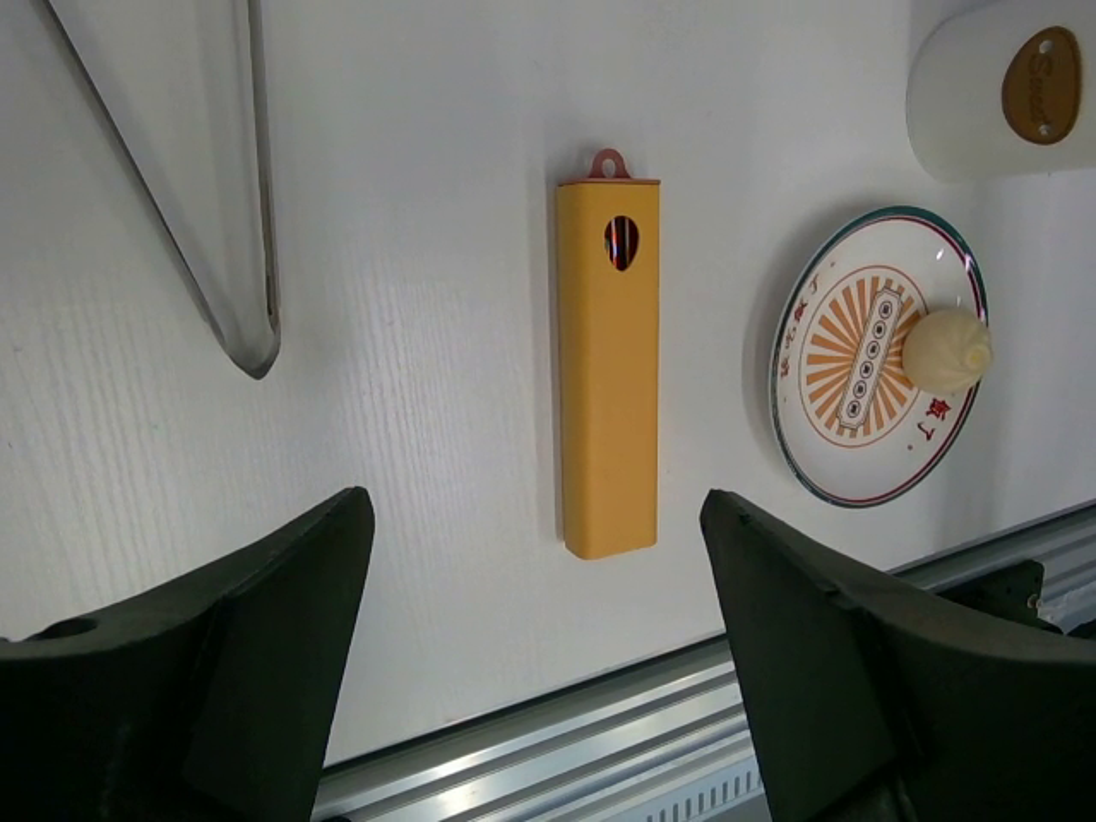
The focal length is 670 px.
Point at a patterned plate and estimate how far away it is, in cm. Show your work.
Pixel: (862, 435)
Edges: (855, 506), (899, 208)
Size in the image = √((899 − 855)² + (506 − 208)²) = 301 px
Physical size ≈ 19.8 cm
Distance from the camera = focal length × physical size / size in the image = 670 × 19.8 / 301 = 44.1 cm
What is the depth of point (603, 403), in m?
0.350
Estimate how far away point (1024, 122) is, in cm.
37.3
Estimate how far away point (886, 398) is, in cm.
47.0
